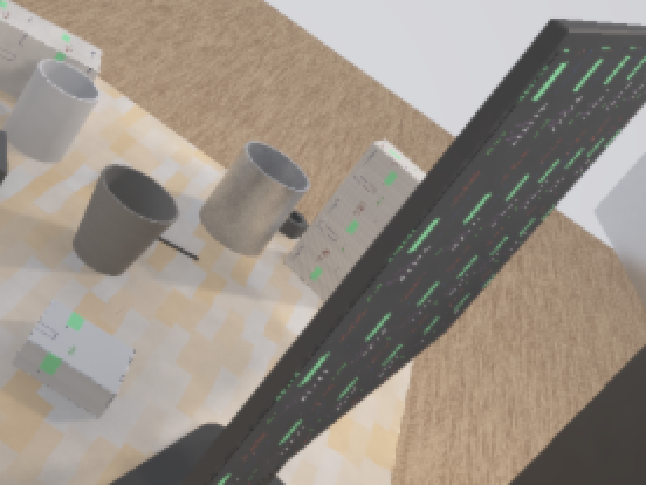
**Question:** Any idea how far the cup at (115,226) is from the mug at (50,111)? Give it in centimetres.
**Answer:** 17.5 centimetres

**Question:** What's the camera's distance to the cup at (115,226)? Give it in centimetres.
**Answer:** 96.5 centimetres

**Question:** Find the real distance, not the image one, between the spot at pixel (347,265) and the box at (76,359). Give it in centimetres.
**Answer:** 45.1 centimetres

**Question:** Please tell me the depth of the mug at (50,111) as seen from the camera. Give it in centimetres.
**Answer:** 105.8 centimetres

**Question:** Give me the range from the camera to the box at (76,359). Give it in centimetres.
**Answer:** 83.1 centimetres

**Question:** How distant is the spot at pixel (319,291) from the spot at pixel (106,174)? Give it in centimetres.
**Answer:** 33.7 centimetres

